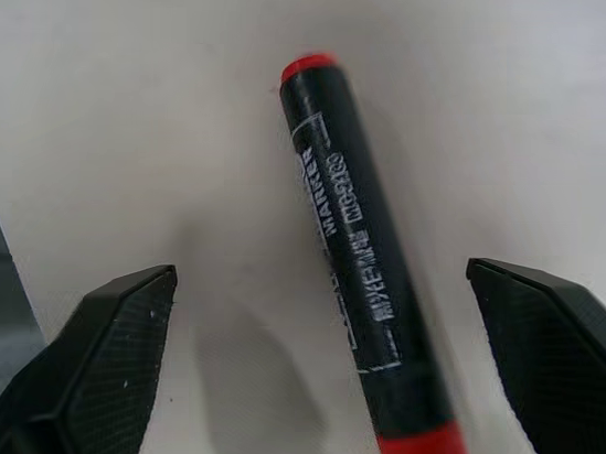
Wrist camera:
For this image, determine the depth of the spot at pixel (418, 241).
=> It's roughly 112 mm from the lens.
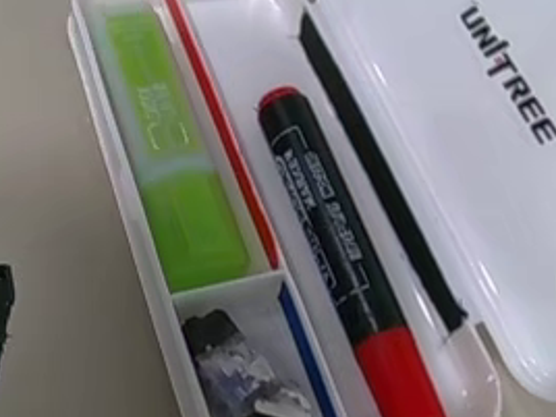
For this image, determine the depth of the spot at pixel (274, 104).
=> It's roughly 275 mm from the lens.
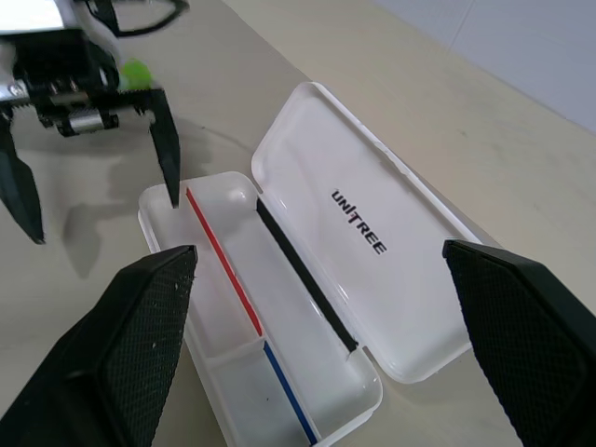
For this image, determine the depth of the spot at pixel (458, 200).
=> It's roughly 360 mm from the lens.
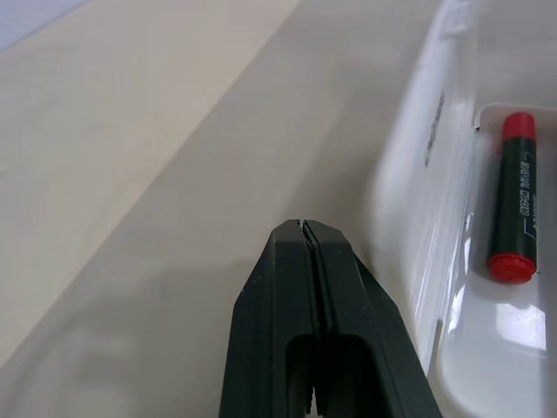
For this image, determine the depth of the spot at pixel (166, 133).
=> It's roughly 237 mm from the lens.
